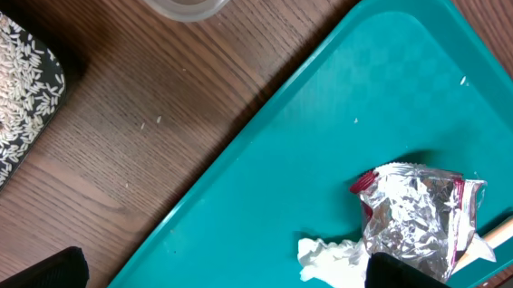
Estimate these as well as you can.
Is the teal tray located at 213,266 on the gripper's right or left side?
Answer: left
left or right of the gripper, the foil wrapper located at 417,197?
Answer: right
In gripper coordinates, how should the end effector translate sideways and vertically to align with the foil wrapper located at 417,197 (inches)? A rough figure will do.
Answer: right by 6 in / down by 2 in
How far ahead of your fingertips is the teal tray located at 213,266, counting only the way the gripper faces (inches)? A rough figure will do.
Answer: 6 in
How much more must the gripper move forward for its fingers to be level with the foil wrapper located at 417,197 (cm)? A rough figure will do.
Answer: 12 cm
